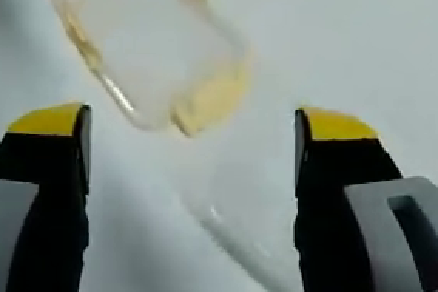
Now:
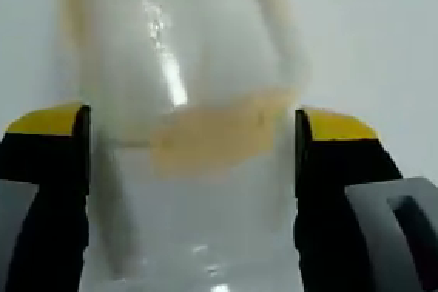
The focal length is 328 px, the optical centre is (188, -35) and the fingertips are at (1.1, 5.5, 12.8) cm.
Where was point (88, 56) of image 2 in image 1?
[107, 84]
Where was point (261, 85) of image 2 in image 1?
[226, 63]
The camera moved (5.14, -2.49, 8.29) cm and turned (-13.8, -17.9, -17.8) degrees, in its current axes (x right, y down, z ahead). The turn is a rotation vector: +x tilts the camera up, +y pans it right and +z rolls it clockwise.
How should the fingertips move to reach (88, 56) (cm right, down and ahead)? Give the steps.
In image 1: (107, 84)
Lens distortion: large, but it has little effect on this depth
With the camera's turn undone = (107, 84) rotated by (13.8, 17.9, 17.8) degrees = (193, -14)
Disparity in x = 193 - 88 = 105 px
Pixels from centre = 193 - 188 = 5 px
Depth = (focal length × move right - pixels from centre × move ahead) / disparity = (328 × 5.14 - 5 × 8.29) / 105 = (1685.92 - 41.45) / 105 = 1644.47 / 105 = 15.7 cm
Right of the camera ≈ -5.1 cm
Down from the camera ≈ 4.6 cm
Offset = (right, down, depth) - fingertips = (-5.1, 4.6, 15.7) - (1.1, 5.5, 12.8) = (-6.2, -0.9, 2.9) cm
Would closing now pinch that exact spot? no
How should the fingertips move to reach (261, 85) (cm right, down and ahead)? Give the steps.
In image 1: (226, 63)
Lens distortion: large, but it has little effect on this depth
With the camera's turn undone = (226, 63) rotated by (13.8, 17.9, 17.8) degrees = (310, 9)
Disparity in y = 9 - 85 = -76 px
Pixels from centre = 9 - (-35) = 44 px
Depth = (focal length × move down - pixels from centre × move ahead) / disparity = (328 × (-2.49) - 44 × 8.29) / (-76) = (-816.72 - 364.76) / (-76) = -1181.48 / (-76) = 15.5 cm
Right of the camera ≈ 3.7 cm
Down from the camera ≈ 6.0 cm
Offset = (right, down, depth) - fingertips = (3.7, 6.0, 15.5) - (1.1, 5.5, 12.8) = (2.6, 0.5, 2.7) cm
Would closing now pinch that exact spot? no
